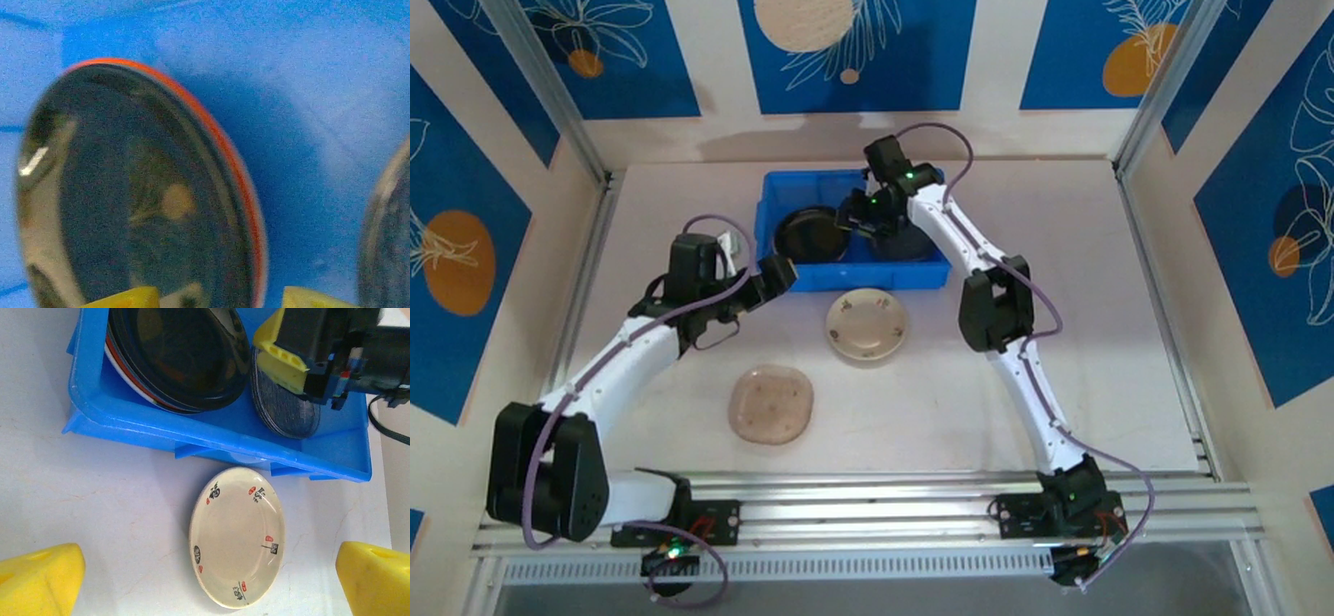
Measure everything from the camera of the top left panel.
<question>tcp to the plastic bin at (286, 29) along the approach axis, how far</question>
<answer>Around 7 centimetres</answer>
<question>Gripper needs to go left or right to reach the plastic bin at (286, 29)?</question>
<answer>Right</answer>
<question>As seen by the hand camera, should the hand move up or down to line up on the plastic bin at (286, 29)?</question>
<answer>Up</answer>
